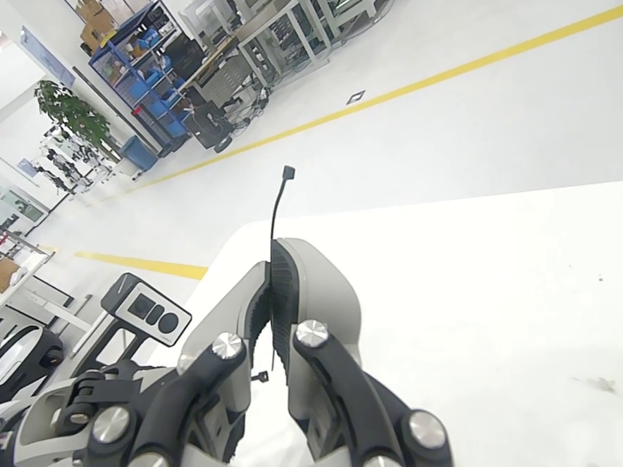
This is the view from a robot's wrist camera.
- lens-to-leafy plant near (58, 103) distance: 461 cm
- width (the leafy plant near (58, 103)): 55 cm
